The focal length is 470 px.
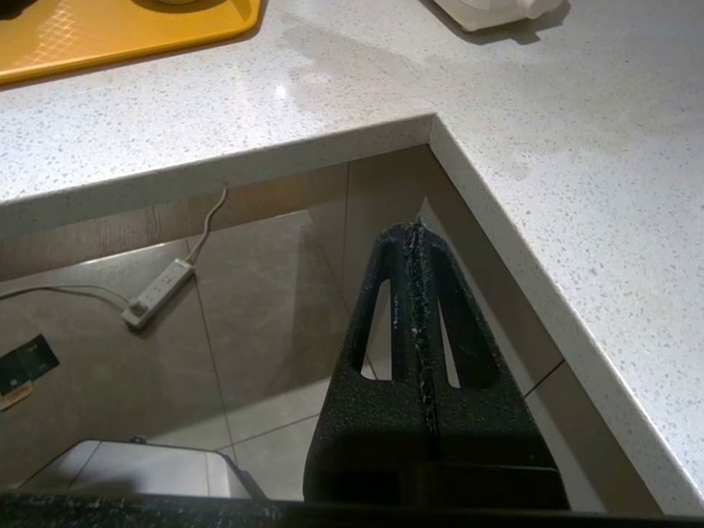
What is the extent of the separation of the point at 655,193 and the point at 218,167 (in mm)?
348

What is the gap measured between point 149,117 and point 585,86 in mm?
393

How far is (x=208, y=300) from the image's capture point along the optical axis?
124.4cm

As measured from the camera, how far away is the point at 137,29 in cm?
47.7

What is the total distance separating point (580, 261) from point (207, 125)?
308mm

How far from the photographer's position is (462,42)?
47.0cm

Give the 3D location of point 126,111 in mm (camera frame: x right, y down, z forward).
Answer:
(-188, -127, 397)

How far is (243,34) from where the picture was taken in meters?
0.46

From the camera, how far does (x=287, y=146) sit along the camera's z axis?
38.2cm

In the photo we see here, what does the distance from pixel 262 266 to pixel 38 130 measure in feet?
3.08

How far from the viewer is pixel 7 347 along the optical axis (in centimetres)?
113.2

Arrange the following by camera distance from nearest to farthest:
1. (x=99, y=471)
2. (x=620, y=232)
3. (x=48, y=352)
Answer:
1. (x=620, y=232)
2. (x=99, y=471)
3. (x=48, y=352)

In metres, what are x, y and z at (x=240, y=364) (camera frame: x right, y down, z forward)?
(-0.274, 0.246, 1.160)

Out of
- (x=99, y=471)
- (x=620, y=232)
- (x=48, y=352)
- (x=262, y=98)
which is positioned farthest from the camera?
(x=48, y=352)

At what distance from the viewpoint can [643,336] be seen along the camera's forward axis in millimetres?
306

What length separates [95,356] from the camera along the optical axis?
113.9 cm

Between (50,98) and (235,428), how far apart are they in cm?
84.6

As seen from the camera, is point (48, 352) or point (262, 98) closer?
point (262, 98)

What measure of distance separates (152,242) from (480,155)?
3.766 feet

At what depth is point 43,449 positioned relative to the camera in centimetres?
101.7

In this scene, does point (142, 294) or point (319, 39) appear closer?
point (319, 39)

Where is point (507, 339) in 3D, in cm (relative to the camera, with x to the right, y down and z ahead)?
(14.5, 7.1, 43.5)
